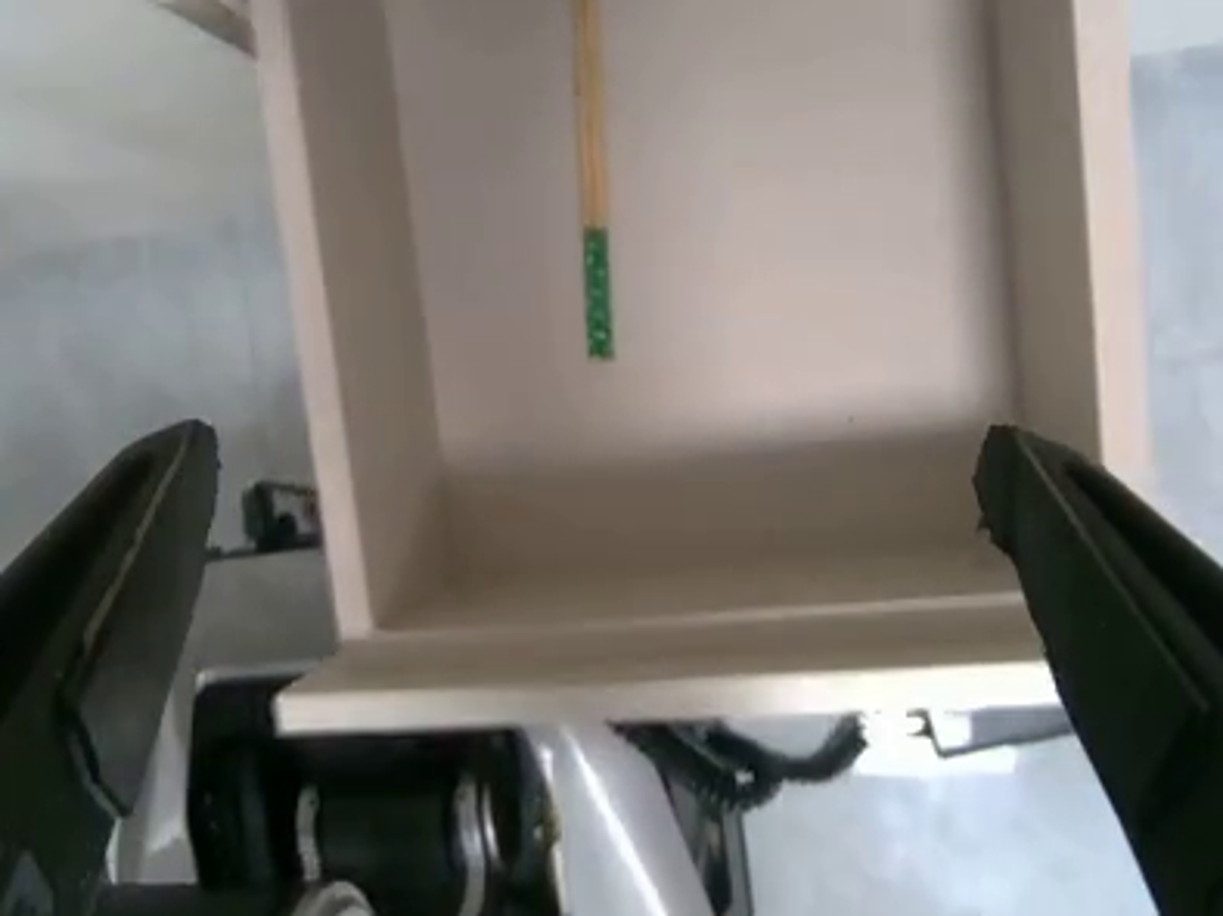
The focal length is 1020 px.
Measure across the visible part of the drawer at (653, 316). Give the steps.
True size ≈ 33.8 cm
Edges: (296, 331), (1137, 298)
Size in the image = √((1137 − 296)² + (331 − 298)²) = 842 px
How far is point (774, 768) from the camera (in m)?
0.875
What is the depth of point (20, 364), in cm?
101.4
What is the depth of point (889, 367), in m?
0.533
